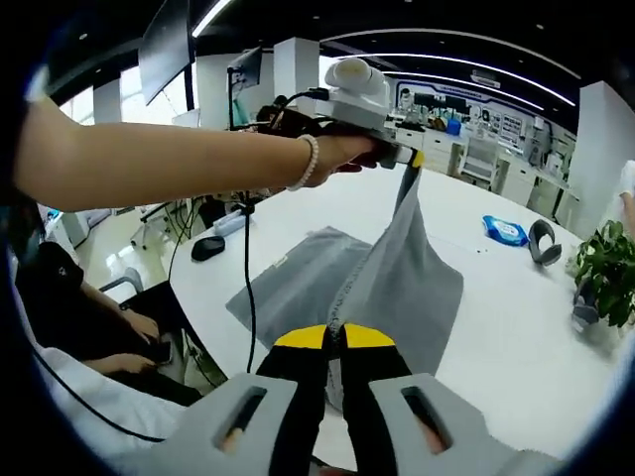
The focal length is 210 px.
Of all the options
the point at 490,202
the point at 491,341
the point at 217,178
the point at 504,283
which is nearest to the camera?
the point at 217,178

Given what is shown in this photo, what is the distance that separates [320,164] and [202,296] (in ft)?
1.223

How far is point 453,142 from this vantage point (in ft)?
6.909

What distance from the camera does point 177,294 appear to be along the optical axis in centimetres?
36.8

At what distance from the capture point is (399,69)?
16.469ft

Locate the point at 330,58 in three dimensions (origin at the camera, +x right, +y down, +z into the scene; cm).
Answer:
(7.3, -468.6, 420.4)

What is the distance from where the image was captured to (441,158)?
2.298m

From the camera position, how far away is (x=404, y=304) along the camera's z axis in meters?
0.353

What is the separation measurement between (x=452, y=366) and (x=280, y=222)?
21.75 inches

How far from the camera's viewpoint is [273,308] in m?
0.362

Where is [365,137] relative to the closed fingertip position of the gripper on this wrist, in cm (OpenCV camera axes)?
(2.9, -15.8, 8.1)

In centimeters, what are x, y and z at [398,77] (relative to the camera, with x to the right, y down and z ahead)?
(229.1, -504.8, 521.1)

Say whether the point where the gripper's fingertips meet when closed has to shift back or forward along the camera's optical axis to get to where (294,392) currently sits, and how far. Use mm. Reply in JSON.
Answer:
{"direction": "back", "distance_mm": 75}

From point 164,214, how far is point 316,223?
2750 millimetres

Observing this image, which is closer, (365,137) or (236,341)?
(365,137)

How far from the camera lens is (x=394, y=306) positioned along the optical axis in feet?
1.145

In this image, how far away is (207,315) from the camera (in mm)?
336

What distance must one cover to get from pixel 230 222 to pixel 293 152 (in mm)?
450

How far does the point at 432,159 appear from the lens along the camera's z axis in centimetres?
238.3

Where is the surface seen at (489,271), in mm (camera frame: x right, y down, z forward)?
(414, 100, 416)

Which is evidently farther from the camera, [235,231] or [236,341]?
[235,231]

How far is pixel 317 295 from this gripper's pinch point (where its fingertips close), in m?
0.273

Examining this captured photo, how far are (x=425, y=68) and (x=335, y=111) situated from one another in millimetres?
7162

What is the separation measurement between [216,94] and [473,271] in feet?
16.580

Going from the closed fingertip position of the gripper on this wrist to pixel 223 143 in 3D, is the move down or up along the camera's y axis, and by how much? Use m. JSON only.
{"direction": "up", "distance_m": 0.123}

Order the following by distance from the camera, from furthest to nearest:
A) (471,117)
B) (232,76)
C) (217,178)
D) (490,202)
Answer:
(471,117), (232,76), (490,202), (217,178)

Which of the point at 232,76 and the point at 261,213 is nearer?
the point at 261,213
